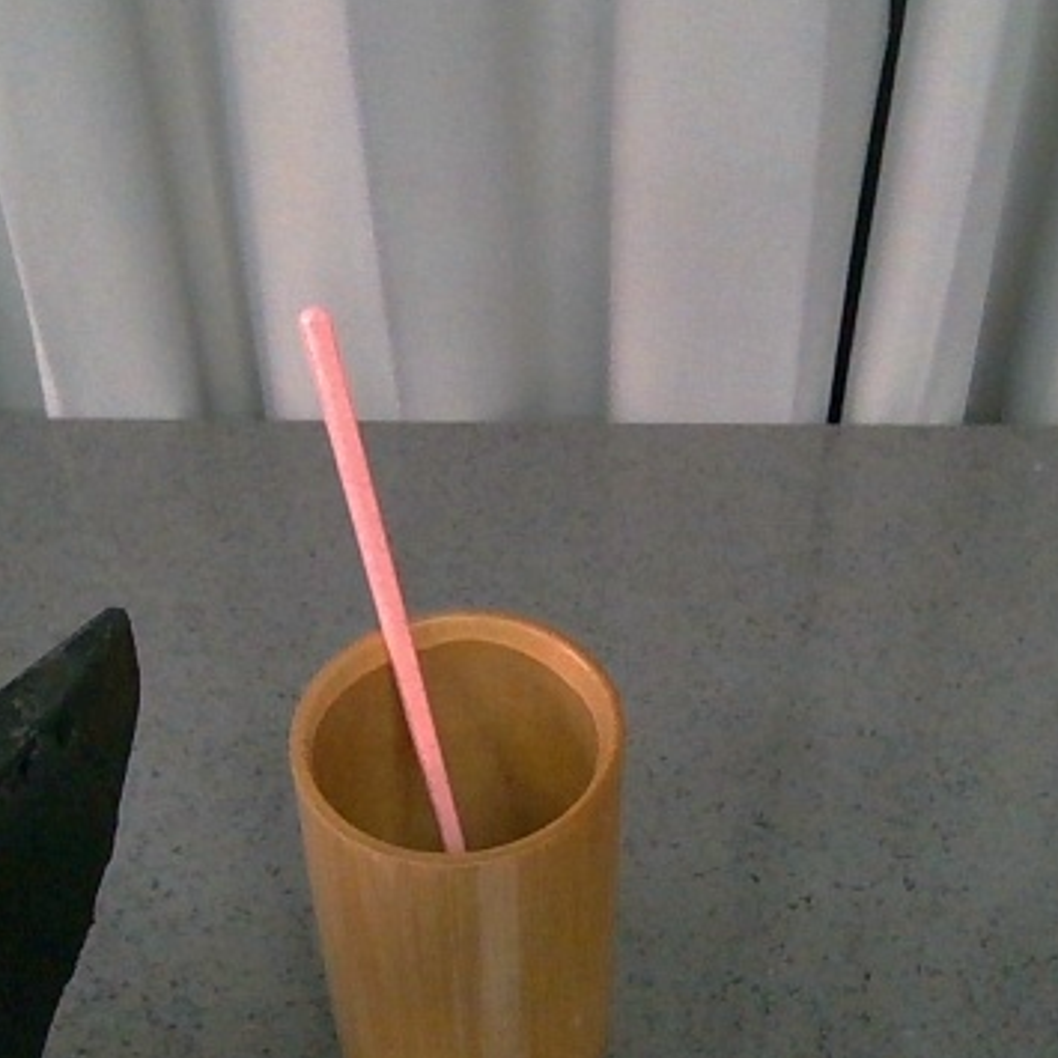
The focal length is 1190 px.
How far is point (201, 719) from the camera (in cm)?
46.5
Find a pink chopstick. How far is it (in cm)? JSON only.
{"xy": [317, 332], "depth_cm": 30.5}
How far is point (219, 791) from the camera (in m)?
0.433
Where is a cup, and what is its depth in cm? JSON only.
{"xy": [472, 961], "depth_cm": 27.1}
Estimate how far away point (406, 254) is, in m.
0.602
